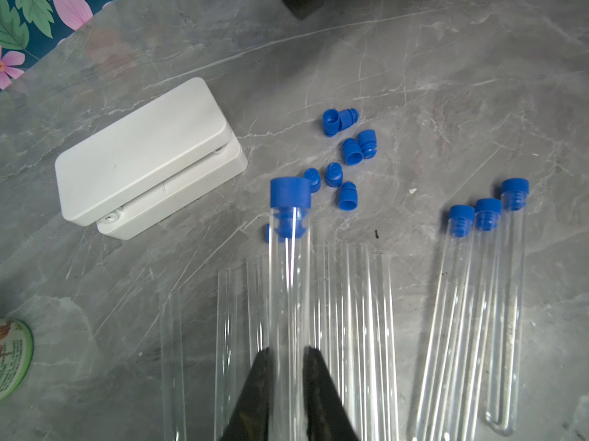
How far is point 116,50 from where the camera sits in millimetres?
324

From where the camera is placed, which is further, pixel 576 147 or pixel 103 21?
pixel 103 21

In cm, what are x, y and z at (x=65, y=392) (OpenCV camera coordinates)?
(-18.6, 13.1, 19.9)

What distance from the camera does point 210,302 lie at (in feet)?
0.667

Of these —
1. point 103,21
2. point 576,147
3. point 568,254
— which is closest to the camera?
point 568,254

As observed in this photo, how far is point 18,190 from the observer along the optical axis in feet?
0.900

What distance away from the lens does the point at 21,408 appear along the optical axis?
201mm

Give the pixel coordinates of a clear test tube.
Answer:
(290,290)

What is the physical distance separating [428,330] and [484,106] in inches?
7.43

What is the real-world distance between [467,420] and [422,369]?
0.035 metres

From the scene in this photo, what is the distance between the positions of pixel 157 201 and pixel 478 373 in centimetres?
26.9

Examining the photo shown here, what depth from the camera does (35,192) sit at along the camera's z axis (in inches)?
10.61

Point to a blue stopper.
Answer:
(290,193)

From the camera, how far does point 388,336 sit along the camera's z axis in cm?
17.7

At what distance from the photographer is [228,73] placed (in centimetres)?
28.0

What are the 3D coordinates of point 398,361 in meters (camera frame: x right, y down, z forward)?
(0.072, 0.092, 0.171)

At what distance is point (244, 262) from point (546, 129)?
273mm

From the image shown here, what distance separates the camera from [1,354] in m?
0.195

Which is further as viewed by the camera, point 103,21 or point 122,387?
point 103,21
